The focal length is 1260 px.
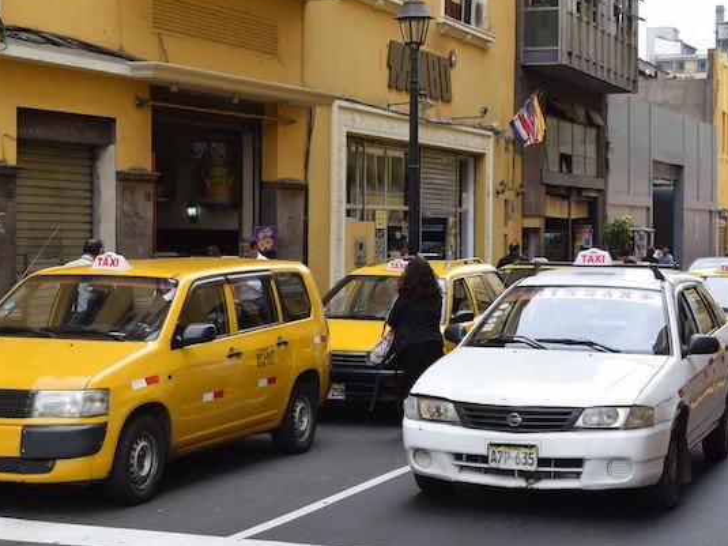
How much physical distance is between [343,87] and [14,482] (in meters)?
14.8

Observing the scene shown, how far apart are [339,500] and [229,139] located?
12052mm

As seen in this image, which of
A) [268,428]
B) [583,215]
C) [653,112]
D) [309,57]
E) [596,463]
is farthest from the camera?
[653,112]

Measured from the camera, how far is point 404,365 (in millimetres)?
11955

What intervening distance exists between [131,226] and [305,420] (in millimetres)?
6635

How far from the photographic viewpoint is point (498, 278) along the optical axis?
51.8 ft

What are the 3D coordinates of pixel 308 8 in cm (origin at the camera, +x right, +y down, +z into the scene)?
(-94, -446, 2125)

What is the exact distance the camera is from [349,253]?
22.9m

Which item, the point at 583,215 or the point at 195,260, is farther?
the point at 583,215

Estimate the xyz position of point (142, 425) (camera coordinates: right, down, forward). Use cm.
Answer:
(-156, 107, 888)

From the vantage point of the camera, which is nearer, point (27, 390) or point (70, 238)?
point (27, 390)

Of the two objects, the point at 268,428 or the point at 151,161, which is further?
the point at 151,161

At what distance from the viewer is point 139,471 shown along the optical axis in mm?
8907

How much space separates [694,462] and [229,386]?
160 inches

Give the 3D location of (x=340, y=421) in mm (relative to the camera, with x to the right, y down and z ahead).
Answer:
(-246, 1578, 13424)

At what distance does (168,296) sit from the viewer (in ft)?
31.7

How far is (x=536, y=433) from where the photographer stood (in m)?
8.20

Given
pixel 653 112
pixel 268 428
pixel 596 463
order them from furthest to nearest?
pixel 653 112 → pixel 268 428 → pixel 596 463

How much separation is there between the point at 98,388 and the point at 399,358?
4.08 m

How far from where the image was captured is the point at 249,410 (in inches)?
407

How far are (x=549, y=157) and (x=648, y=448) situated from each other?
24506mm

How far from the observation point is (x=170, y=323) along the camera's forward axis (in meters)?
9.43

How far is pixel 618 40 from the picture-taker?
34.1 metres
